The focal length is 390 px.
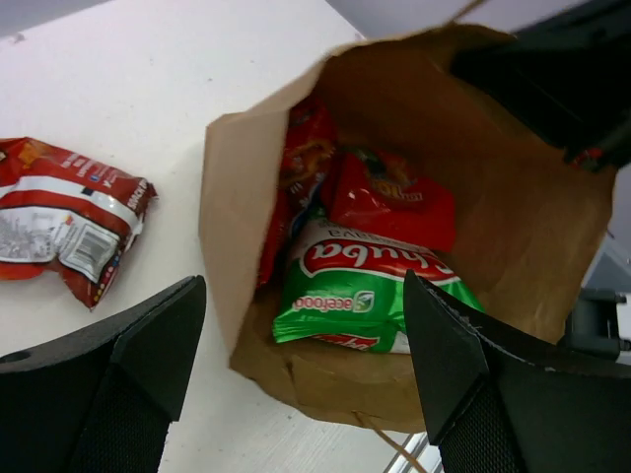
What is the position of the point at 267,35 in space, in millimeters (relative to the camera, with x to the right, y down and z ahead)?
(-86, -324, 607)

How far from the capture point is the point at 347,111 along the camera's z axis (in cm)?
35.6

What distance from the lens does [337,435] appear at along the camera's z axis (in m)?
0.418

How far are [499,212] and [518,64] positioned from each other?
0.159 m

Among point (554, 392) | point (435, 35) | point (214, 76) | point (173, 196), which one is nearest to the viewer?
point (554, 392)

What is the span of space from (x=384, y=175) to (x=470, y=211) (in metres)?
0.093

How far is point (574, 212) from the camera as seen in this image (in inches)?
10.77

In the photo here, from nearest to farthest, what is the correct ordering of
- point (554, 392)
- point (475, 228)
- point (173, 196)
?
point (554, 392)
point (475, 228)
point (173, 196)

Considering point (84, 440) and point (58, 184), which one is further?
point (58, 184)

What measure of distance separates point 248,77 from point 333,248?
378mm

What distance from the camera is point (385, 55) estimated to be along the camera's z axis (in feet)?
0.788

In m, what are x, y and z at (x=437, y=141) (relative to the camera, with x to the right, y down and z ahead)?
(0.107, -0.091, 0.355)

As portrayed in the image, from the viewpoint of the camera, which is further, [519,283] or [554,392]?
[519,283]

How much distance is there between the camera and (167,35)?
1.820 feet

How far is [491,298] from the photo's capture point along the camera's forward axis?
1.046 ft

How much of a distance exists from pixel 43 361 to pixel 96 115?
50.2cm

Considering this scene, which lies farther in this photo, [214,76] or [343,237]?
[214,76]

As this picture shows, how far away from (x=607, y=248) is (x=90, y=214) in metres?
0.753

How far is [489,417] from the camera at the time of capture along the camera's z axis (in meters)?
0.083

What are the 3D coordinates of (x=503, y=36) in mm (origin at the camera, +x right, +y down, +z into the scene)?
(96, -108, 202)

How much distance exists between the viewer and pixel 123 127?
0.483 m

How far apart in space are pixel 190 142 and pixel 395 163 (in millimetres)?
269

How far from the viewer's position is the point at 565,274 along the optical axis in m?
0.273
